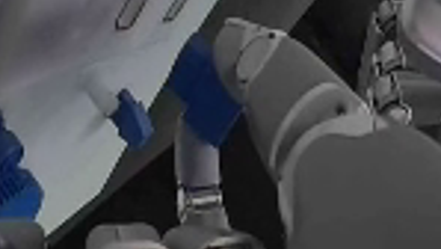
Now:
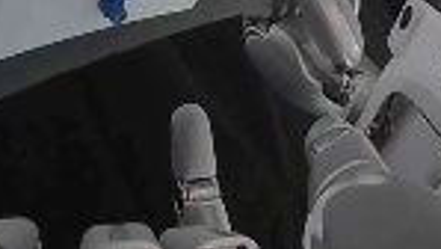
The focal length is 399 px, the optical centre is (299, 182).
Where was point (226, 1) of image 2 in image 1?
[150, 150]
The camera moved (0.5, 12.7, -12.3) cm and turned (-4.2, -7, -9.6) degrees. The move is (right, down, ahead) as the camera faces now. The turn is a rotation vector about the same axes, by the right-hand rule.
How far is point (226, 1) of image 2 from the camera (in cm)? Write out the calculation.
Same point in image 1: (150, 150)
Lens distortion: too large to triangulate
Depth by eye ≈ 53.8 cm
